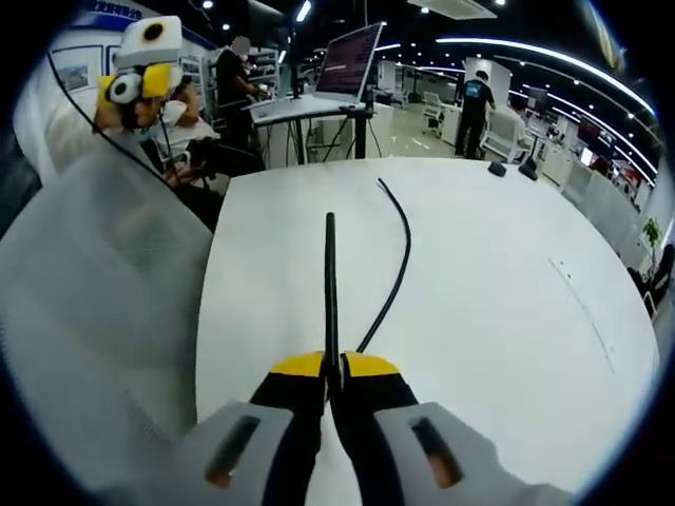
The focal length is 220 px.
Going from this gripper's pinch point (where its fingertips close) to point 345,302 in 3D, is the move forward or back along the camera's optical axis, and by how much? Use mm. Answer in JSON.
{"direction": "forward", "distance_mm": 114}

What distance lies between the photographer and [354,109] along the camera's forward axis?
0.440 meters

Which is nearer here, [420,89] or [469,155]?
[469,155]

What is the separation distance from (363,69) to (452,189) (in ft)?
1.178

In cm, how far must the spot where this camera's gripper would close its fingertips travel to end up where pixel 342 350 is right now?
7.9

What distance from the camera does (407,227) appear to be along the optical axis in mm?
329

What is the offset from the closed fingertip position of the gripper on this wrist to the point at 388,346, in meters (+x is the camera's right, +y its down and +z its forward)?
(0.046, 0.029, 0.075)

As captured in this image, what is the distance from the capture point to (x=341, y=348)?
20.0 cm

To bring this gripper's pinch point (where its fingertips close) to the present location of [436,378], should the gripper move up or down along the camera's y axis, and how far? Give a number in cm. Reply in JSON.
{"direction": "down", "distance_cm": 5.6}

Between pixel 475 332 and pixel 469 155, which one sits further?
pixel 469 155

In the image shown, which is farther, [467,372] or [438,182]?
[438,182]

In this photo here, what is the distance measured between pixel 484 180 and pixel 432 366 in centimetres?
55.7

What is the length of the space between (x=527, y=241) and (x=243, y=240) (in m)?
0.515

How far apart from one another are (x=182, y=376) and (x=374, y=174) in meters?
0.510

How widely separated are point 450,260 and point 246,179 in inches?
18.29

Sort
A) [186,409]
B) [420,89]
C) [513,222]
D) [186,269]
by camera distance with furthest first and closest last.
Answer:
[420,89]
[513,222]
[186,269]
[186,409]

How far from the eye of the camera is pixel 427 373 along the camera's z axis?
17.6 centimetres

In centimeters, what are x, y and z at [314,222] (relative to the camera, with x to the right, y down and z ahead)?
(-3.6, -4.9, 34.6)

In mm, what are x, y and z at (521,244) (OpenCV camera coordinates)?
(345, -19, 312)

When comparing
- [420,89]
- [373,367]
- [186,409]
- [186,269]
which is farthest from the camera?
[420,89]

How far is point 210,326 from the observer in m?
0.211

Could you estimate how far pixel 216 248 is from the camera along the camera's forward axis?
11.98 inches

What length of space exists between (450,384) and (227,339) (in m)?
0.229

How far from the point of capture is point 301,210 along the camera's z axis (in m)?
0.373

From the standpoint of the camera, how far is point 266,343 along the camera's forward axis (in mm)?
202

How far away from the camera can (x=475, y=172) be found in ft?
1.793

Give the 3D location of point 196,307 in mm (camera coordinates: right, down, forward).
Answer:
(-187, 71, 245)
